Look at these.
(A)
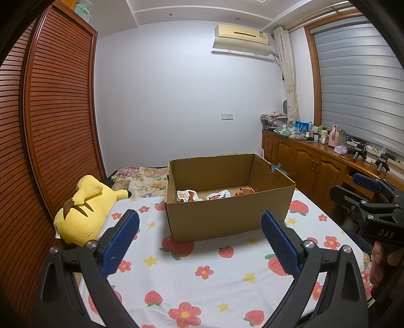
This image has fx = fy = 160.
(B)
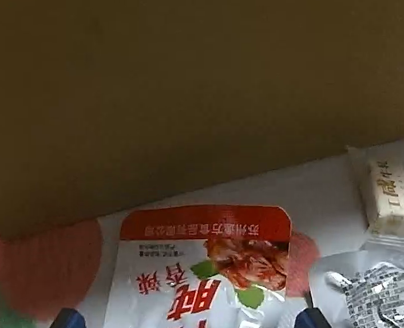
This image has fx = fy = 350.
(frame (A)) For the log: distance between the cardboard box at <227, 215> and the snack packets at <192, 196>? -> approx. 0.19 m
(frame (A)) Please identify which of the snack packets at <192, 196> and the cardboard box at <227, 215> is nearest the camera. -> the cardboard box
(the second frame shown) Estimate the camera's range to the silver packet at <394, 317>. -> approx. 0.10 m
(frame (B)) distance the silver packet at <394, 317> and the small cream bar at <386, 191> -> approx. 0.06 m
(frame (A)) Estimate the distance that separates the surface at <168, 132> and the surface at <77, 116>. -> approx. 1.40 m
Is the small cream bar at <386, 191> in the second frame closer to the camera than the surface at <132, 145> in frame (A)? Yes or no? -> yes
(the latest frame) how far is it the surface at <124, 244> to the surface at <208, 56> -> approx. 0.07 m
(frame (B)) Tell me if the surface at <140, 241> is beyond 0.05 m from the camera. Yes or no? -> yes
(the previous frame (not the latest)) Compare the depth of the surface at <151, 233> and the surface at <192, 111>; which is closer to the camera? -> the surface at <151, 233>
